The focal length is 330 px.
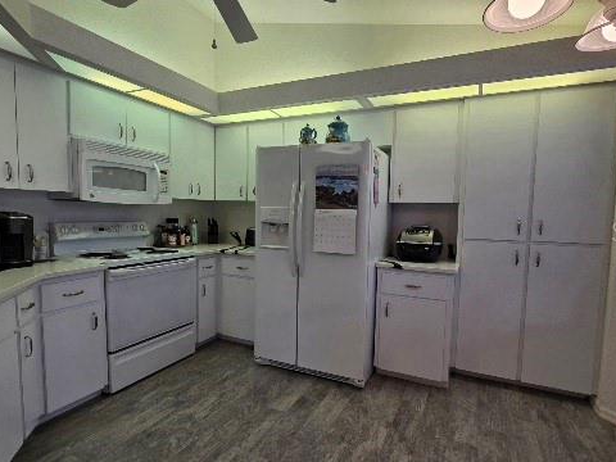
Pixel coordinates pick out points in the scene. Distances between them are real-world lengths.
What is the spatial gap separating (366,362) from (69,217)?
2582mm

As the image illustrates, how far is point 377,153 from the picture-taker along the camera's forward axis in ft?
8.25

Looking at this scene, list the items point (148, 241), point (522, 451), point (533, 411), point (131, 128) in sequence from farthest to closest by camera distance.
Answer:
point (148, 241) → point (131, 128) → point (533, 411) → point (522, 451)

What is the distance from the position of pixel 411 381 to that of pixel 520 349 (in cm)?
84

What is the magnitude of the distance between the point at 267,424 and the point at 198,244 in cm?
220

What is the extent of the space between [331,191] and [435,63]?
1.19 meters

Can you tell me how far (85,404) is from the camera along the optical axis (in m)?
2.22

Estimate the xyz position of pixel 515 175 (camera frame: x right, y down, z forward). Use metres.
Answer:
(1.53, -0.41, 2.34)

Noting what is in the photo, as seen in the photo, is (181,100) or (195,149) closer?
(181,100)

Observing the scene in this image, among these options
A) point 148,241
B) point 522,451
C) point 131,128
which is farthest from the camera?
point 148,241

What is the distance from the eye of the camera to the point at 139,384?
247 centimetres

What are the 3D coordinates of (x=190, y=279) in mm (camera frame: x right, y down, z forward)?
(-1022, 421, 2921)

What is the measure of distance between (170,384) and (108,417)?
1.46ft

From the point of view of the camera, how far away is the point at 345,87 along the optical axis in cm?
262

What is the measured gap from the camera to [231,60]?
3399 mm

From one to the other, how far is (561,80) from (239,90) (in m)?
2.56

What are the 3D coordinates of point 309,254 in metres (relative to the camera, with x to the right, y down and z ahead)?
(0.02, 0.18, 2.53)

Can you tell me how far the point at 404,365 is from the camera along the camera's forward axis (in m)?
2.49

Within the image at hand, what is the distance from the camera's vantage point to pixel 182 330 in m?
2.86

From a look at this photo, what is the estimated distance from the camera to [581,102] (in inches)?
84.5

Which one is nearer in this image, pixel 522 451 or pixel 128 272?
pixel 522 451

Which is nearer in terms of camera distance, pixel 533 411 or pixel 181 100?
pixel 533 411

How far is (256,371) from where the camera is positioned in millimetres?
2704
